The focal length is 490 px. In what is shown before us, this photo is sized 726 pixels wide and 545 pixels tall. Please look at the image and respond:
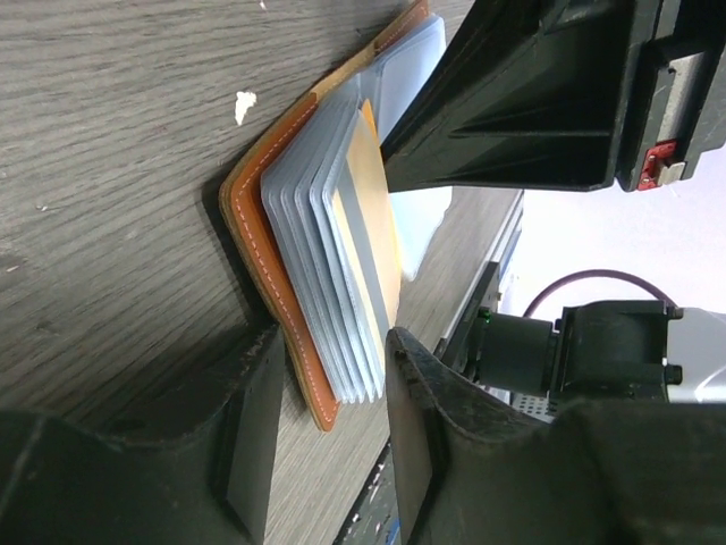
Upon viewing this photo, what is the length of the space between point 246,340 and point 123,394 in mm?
33

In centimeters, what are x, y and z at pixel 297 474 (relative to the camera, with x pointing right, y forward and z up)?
(-2.4, 17.9, -7.4)

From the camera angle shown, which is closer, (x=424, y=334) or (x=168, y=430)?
(x=168, y=430)

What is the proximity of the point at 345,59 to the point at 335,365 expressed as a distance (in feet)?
0.35

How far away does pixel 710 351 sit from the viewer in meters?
0.32

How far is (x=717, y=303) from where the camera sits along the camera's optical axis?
0.63m

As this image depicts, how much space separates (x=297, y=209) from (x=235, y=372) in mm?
44

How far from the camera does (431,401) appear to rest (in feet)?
0.28

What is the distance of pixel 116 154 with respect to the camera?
0.304 ft

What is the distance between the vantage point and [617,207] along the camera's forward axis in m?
0.62

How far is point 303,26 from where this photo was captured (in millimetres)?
145

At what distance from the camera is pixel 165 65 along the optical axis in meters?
0.10

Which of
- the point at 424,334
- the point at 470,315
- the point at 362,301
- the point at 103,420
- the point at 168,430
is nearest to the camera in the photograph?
the point at 168,430

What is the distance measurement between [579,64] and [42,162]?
5.51 inches

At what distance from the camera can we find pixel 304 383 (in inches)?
6.17

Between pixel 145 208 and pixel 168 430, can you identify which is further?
pixel 145 208

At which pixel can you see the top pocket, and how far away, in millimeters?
(376,203), 158 millimeters

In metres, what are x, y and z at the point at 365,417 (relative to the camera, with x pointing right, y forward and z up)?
(0.001, 0.235, -0.070)
